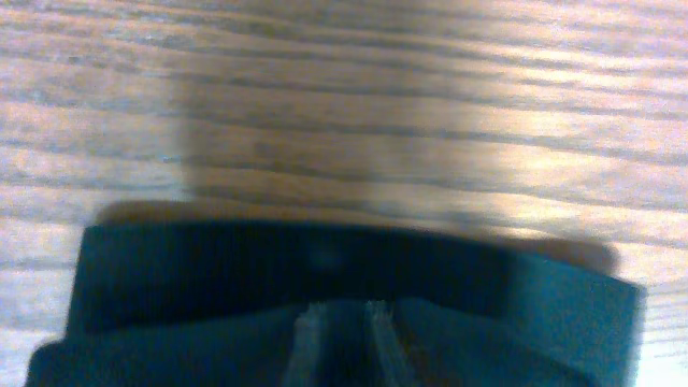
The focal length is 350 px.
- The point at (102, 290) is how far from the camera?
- 0.098 m.
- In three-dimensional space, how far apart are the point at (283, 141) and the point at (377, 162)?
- 0.031 m.
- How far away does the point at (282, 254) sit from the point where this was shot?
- 0.104 m.
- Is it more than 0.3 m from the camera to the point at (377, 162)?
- No.
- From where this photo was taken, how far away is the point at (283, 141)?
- 0.107 m.
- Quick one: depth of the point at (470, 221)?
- 0.124 m.
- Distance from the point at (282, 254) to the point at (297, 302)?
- 0.016 m.
